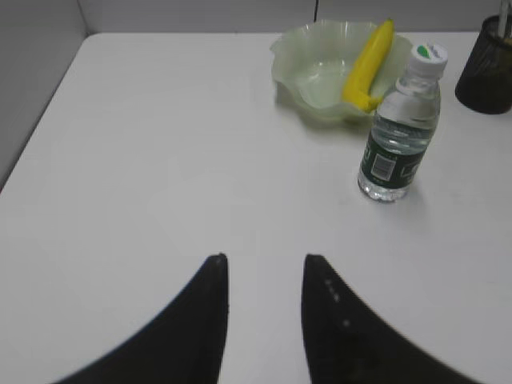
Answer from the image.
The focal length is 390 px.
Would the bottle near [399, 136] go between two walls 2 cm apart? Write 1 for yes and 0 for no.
0
